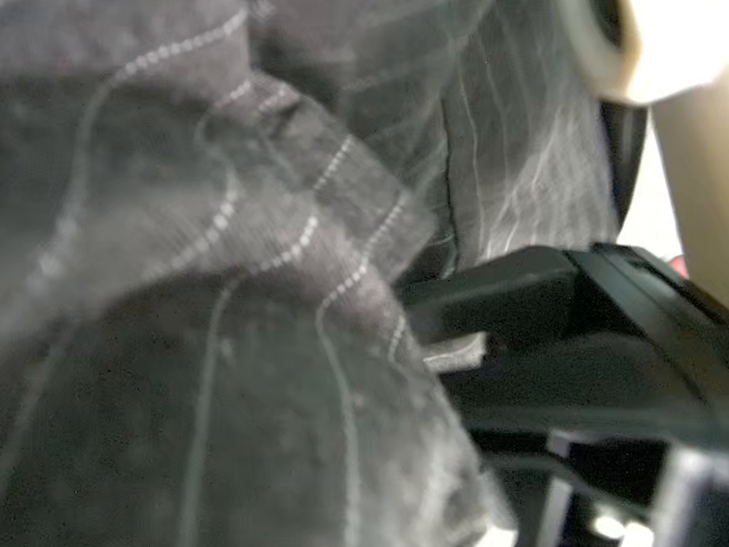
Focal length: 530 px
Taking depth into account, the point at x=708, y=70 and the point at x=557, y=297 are 5.7cm apart.
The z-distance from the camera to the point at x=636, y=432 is 8.0cm.
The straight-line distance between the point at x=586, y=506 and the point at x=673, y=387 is 2.1cm.
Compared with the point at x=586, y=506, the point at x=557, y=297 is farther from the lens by 4.0cm.
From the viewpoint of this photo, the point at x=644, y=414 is 8.1cm away.
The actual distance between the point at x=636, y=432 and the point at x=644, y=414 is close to 0.3cm.
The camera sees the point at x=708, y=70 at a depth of 8.1cm.
